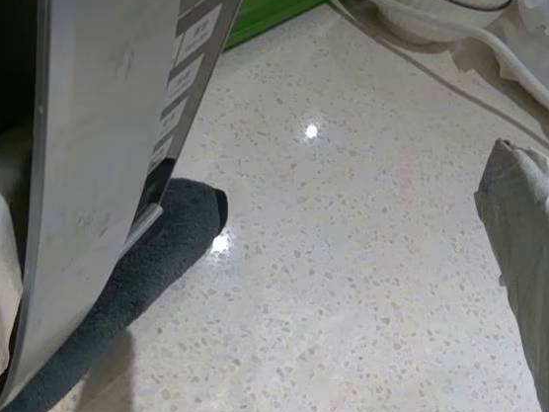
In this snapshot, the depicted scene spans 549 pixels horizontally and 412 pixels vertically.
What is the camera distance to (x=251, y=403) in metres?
0.283

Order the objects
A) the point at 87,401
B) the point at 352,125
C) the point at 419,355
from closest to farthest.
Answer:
the point at 87,401 → the point at 419,355 → the point at 352,125

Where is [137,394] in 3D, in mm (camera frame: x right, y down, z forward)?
(-59, 80, 265)

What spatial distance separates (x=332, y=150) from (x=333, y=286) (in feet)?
0.349

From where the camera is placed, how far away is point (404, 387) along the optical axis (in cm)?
32.1

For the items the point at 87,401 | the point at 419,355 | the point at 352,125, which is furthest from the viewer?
the point at 352,125

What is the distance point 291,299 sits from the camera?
32.7 centimetres

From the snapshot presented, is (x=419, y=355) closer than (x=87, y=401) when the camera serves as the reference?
No

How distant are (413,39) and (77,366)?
386mm

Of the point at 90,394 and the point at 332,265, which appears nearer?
the point at 90,394

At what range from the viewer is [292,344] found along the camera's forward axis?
1.019 feet

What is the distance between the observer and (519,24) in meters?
0.485

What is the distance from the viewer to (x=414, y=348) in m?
0.339

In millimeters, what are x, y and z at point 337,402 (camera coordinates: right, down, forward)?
(28, 91, 300)

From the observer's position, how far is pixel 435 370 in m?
0.335

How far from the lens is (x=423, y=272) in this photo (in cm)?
37.7

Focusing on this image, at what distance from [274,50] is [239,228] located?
16.8 centimetres

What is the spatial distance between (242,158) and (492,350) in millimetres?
176

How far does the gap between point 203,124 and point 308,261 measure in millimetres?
107

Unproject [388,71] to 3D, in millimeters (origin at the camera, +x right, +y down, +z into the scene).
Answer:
(85, -103, 493)

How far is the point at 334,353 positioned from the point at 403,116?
0.706 ft

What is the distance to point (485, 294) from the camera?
38.6 centimetres
